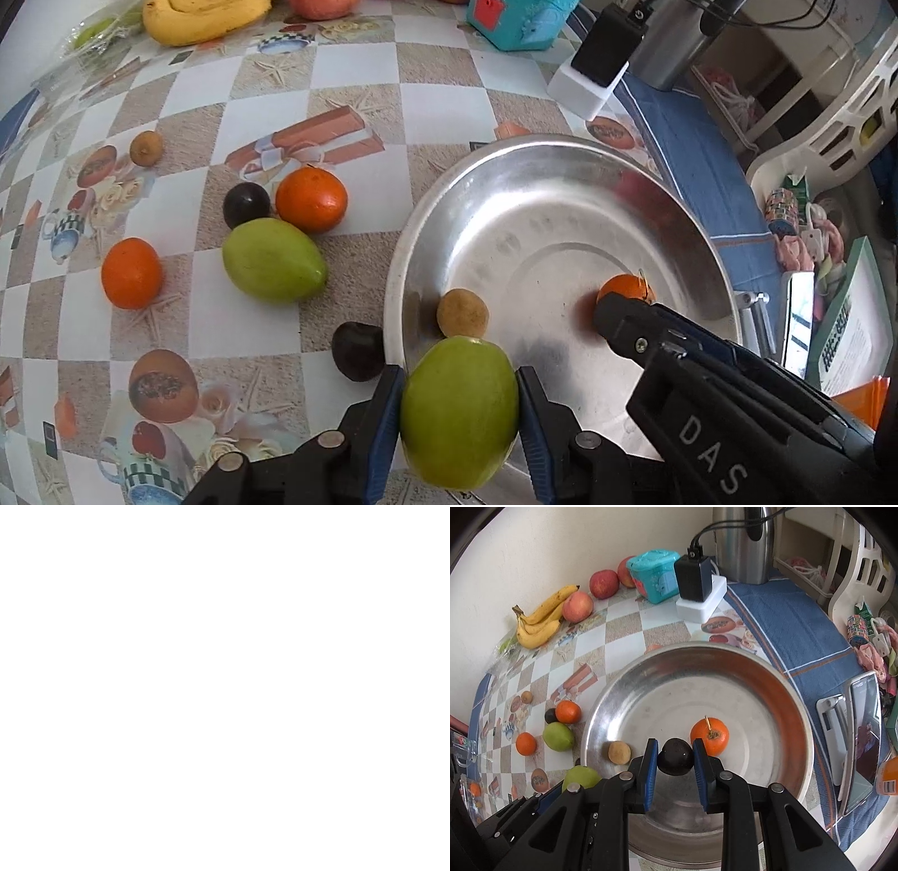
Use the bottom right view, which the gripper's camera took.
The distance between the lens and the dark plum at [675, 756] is 11.1 centimeters.
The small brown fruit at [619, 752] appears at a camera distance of 16.7 centimeters.
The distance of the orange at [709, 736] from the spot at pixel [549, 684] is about 28.6 centimeters.
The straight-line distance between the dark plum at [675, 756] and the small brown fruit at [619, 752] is 8.2 centimeters.
